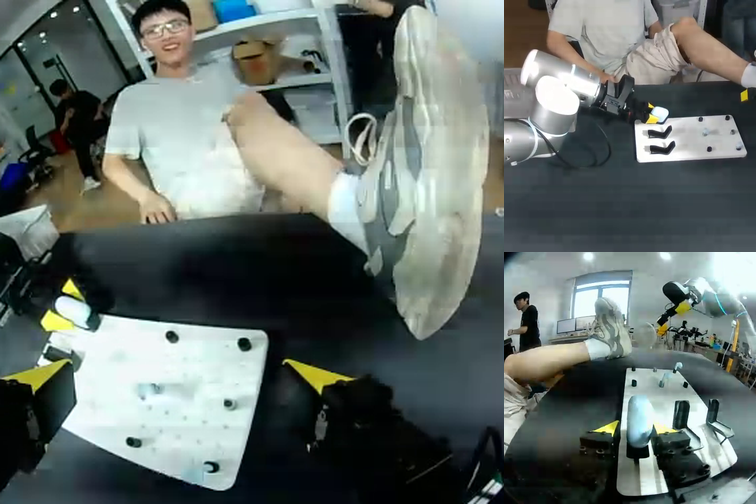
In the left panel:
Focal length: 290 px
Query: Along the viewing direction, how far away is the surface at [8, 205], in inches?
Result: 83.8
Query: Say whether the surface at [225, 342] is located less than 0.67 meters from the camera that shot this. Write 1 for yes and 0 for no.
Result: 1
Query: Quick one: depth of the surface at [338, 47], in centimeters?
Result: 132.1
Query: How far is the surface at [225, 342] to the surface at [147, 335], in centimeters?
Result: 9.3
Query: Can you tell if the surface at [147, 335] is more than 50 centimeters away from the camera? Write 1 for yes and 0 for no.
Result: 0
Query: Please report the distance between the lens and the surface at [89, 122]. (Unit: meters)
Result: 2.342
